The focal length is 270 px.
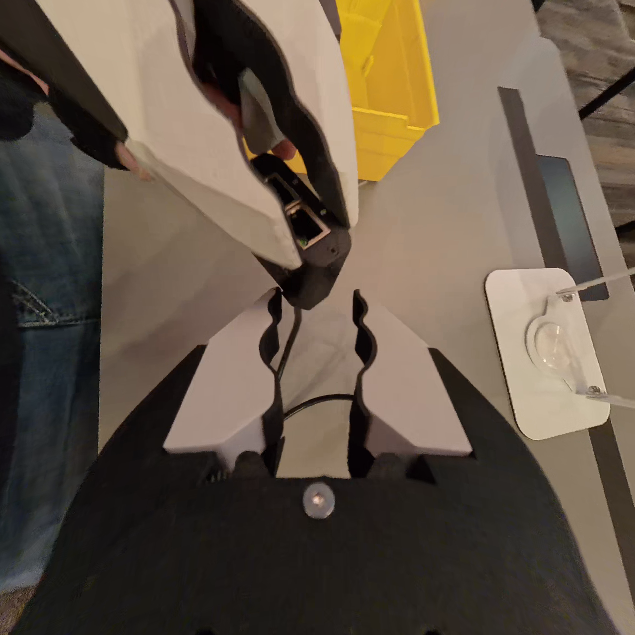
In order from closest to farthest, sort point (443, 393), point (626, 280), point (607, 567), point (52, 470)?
point (443, 393)
point (52, 470)
point (607, 567)
point (626, 280)

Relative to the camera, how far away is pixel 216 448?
0.204 ft

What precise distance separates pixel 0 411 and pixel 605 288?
76.2cm

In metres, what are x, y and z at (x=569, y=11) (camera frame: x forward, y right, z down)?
(1.869, 1.765, -2.145)

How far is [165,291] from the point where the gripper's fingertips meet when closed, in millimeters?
193

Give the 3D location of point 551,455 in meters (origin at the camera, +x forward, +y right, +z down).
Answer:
(0.342, 0.301, 0.178)

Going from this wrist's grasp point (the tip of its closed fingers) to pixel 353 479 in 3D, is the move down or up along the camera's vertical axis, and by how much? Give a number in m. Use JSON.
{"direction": "down", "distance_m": 0.047}

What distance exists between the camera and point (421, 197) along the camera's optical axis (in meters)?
0.37

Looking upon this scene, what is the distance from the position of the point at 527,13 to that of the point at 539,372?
708 mm

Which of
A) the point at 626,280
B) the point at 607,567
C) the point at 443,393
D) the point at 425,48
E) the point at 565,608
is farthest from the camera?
the point at 626,280

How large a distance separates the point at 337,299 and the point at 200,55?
0.24m

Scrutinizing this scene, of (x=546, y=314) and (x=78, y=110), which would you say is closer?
(x=78, y=110)

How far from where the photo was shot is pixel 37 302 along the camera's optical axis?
24.7 centimetres

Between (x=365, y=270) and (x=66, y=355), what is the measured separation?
323 mm

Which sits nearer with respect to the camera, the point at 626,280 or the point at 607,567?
the point at 607,567

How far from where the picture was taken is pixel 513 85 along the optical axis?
0.47m

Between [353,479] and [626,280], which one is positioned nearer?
[353,479]

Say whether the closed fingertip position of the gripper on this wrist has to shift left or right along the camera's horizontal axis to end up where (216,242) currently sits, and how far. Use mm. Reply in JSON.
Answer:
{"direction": "left", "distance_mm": 111}

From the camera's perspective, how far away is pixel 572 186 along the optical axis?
0.46 m

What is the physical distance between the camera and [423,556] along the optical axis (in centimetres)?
4.3

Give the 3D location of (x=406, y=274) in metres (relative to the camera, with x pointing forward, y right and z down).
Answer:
(0.343, 0.115, -0.055)

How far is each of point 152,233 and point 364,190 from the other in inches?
10.19

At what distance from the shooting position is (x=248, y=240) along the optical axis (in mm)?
85

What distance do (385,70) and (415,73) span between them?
76 mm

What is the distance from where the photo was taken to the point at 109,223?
0.877ft

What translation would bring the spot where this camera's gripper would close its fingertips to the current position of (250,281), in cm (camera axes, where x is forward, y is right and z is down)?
(14.0, -7.4, -2.4)

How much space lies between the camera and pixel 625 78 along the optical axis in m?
1.17
